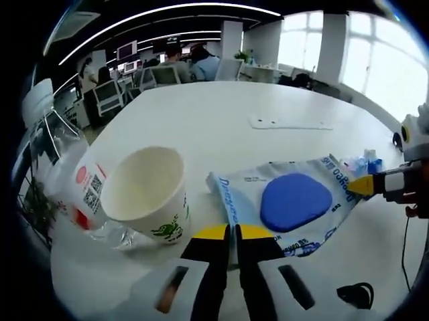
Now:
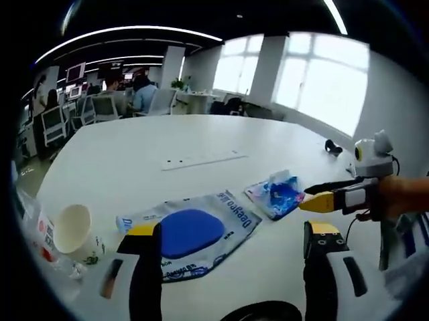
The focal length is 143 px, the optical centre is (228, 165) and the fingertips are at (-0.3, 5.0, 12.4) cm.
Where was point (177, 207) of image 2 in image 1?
[283, 170]
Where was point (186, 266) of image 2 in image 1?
[298, 241]
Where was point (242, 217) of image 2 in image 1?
[347, 190]
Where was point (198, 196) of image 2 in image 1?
[303, 161]
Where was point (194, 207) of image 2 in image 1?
[301, 172]
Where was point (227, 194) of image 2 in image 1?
[332, 160]
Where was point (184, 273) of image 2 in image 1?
[295, 251]
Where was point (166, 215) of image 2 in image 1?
[272, 179]
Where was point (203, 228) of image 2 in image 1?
[312, 197]
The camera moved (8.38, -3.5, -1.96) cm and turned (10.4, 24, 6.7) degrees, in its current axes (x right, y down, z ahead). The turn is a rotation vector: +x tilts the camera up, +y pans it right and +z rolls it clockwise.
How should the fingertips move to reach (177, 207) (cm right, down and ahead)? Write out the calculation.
Same point in image 1: (283, 170)
Lens distortion: too large to triangulate
Depth ~ 22.7 cm
Right of the camera ~ -8.7 cm
Down from the camera ~ 7.3 cm
Offset = (right, down, depth) - fingertips = (-8.7, 7.3, 22.7) - (-0.3, 5.0, 12.4) = (-8.4, 2.3, 10.3) cm
Would closing now pinch that exact spot? no
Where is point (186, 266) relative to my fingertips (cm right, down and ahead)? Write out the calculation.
Same point in image 1: (298, 241)
Lens distortion: too large to triangulate
Depth ~ 14.6 cm
Right of the camera ~ -5.5 cm
Down from the camera ~ 13.3 cm
Offset = (right, down, depth) - fingertips = (-5.5, 13.3, 14.6) - (-0.3, 5.0, 12.4) = (-5.2, 8.3, 2.2) cm
Would closing now pinch that exact spot? no
